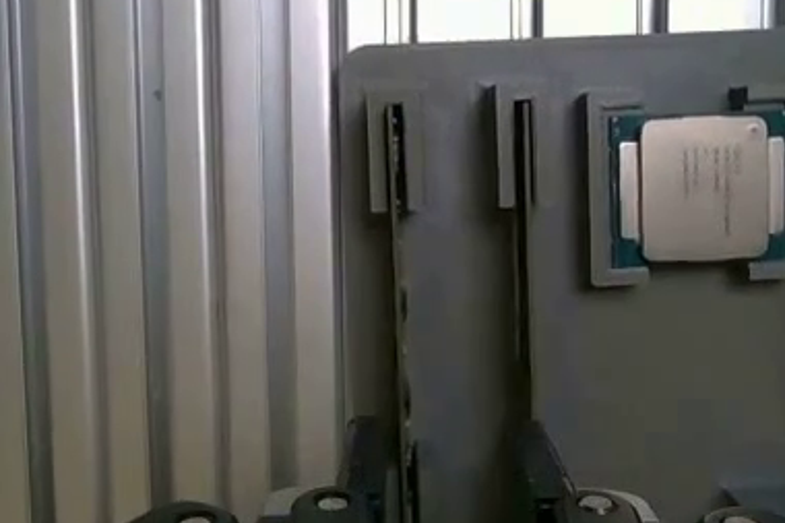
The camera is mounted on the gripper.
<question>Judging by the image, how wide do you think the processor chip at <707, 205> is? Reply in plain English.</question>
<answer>About 3.8 cm.</answer>
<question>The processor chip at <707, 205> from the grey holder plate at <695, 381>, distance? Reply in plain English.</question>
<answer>Best guess: 5.8 cm.</answer>
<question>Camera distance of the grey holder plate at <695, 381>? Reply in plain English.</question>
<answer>The depth is 25.4 cm.</answer>
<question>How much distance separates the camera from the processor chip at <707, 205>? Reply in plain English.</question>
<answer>Approximately 23.7 cm.</answer>
